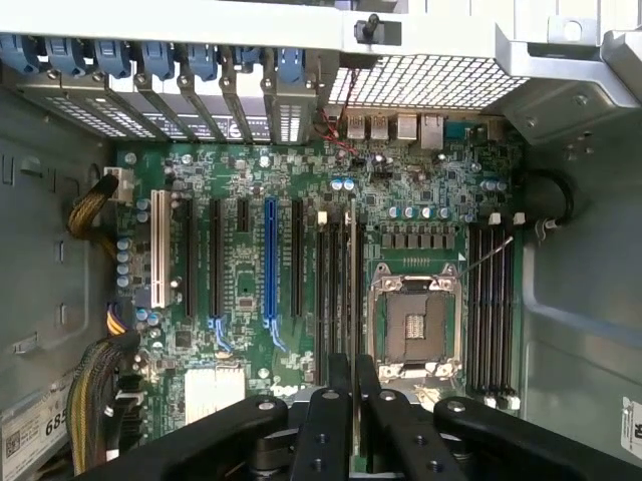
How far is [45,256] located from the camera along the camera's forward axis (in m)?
0.222

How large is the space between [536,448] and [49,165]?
0.262 meters

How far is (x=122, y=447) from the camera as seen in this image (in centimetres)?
27.9

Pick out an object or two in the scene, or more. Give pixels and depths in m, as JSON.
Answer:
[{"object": "CPU socket", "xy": [416, 325], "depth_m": 0.316}, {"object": "ram", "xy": [354, 292], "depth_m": 0.311}]

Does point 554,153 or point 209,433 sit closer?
point 209,433

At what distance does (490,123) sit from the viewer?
0.294 m

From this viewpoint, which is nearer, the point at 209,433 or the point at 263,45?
the point at 209,433

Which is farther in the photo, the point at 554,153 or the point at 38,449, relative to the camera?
the point at 554,153

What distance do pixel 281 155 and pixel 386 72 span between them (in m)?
0.115

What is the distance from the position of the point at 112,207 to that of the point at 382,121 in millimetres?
210

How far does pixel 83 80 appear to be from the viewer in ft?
0.614

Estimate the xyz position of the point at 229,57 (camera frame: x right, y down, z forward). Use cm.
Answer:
(-4.4, -9.0, 18.9)

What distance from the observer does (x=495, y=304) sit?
31.8 centimetres

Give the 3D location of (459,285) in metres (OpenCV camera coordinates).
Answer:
(0.113, 0.033, 0.320)

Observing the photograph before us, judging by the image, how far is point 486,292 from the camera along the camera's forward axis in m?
0.319

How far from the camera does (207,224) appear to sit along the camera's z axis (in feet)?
0.989

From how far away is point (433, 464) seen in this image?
0.075 meters
